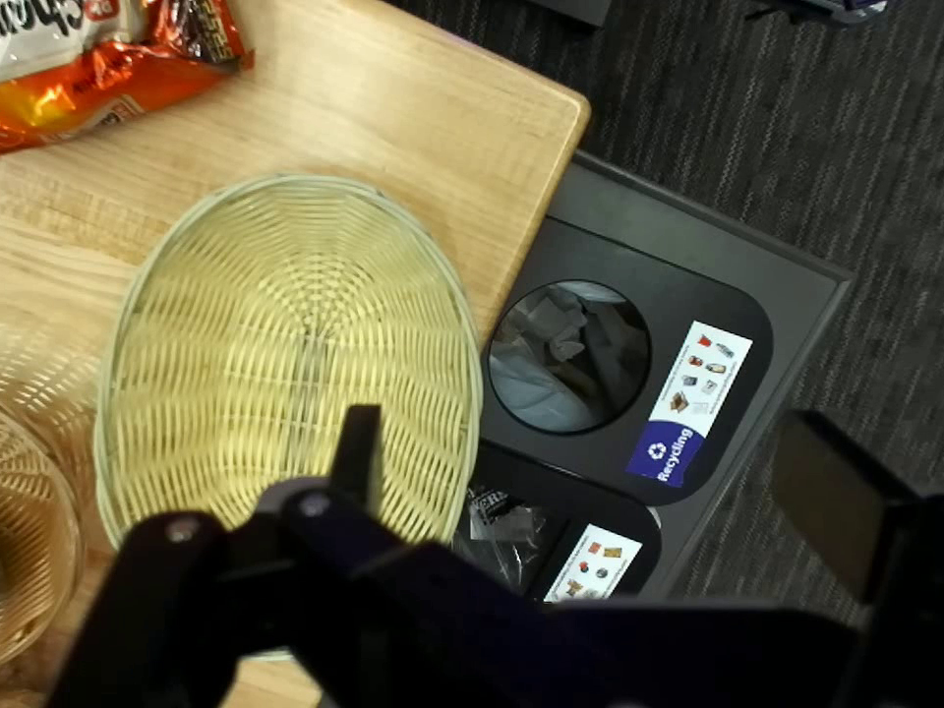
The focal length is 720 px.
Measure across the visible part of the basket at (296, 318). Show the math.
Actual span ≈ 16.0 cm
Edges: (104, 361), (478, 356)
Span in the image = sqrt((478 - 104)^2 + (361 - 356)^2) = 374 px
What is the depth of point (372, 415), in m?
0.147
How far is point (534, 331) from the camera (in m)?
0.849
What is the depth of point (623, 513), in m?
0.918
